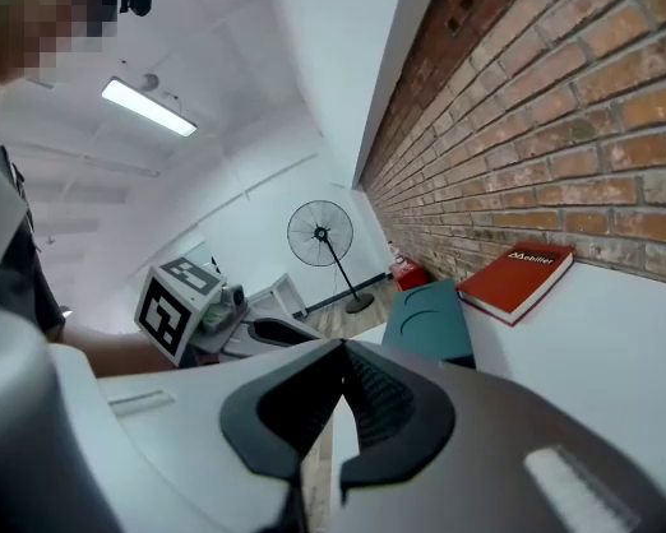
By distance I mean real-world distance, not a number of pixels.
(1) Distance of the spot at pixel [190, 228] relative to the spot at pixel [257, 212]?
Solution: That's roughly 133.8 centimetres.
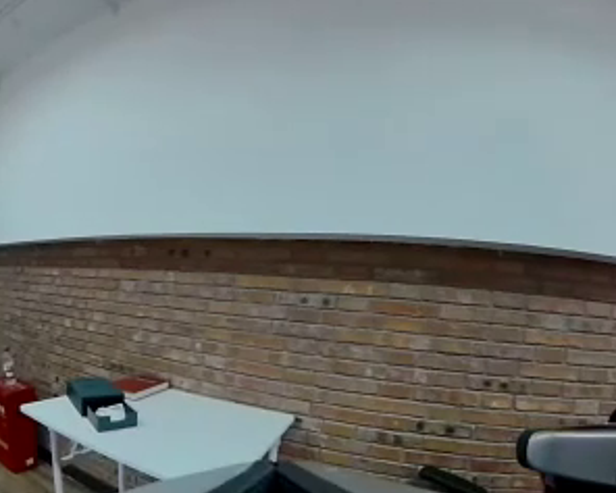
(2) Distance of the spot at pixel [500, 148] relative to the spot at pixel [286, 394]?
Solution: That's roughly 117.8 centimetres.
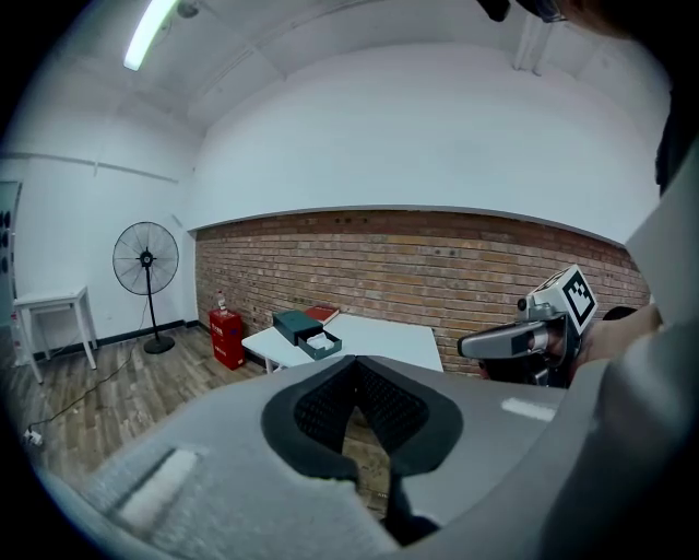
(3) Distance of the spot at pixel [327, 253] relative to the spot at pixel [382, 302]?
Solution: That's roughly 50.1 centimetres.
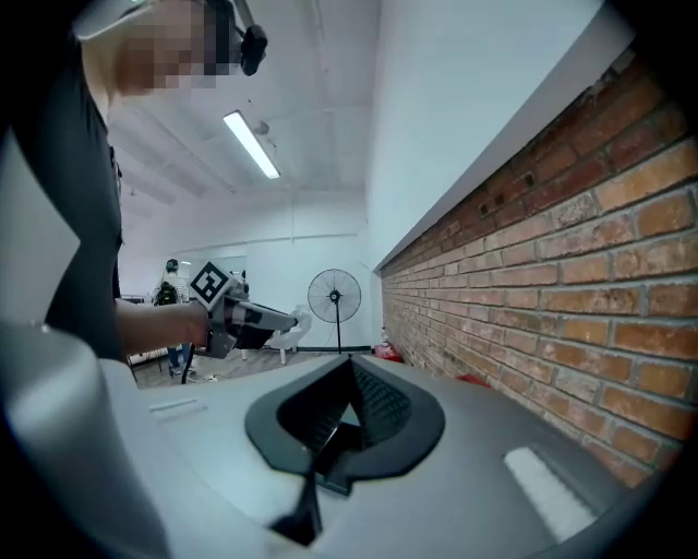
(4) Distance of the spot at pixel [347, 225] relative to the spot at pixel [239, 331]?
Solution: That's roughly 294.8 centimetres.
